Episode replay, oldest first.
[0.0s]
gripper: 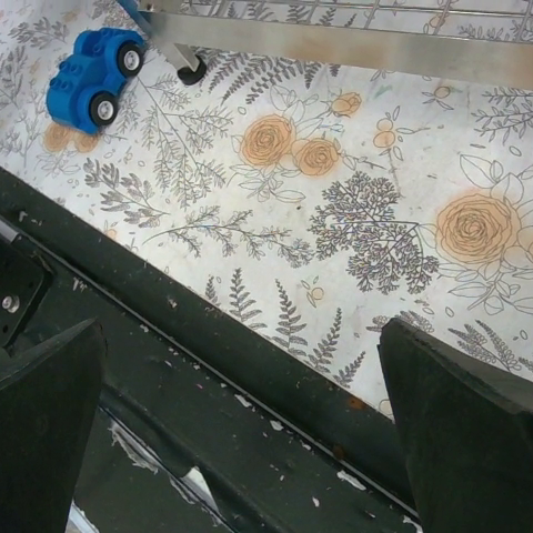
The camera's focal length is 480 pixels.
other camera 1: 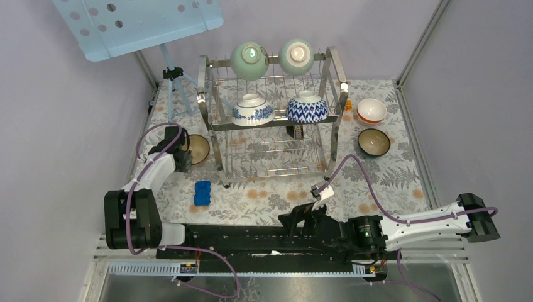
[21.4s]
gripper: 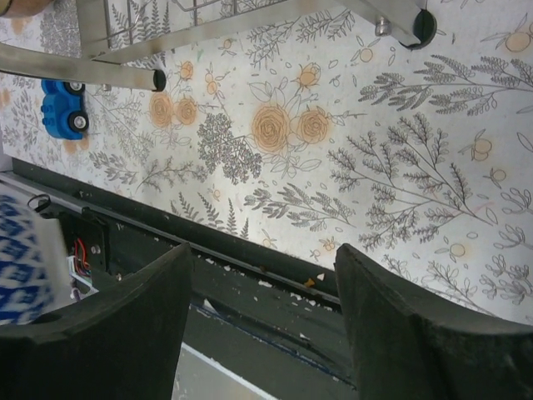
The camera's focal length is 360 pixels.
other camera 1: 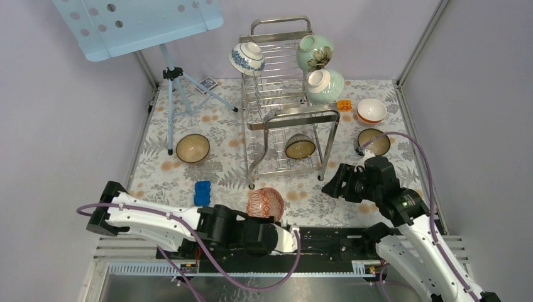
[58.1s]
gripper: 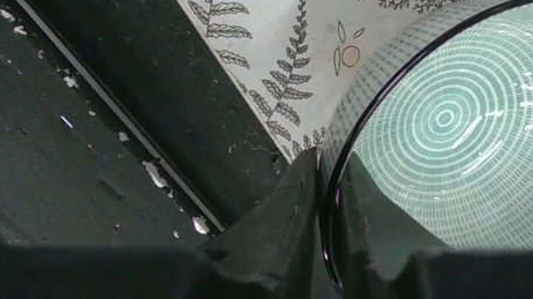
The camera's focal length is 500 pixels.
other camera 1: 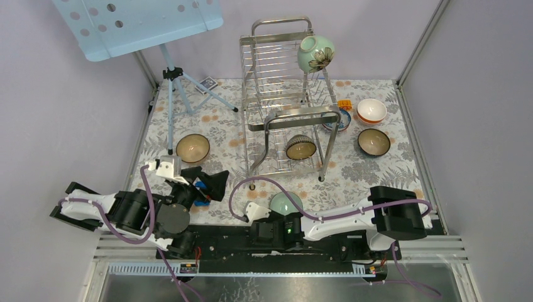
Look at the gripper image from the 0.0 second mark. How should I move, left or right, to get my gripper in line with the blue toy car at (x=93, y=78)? left
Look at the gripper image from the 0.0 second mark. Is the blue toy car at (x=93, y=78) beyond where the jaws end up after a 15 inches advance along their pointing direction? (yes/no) no
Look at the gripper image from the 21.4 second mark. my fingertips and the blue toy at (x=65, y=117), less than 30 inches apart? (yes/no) yes
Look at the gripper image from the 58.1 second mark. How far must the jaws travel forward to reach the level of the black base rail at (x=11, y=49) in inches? 0.5
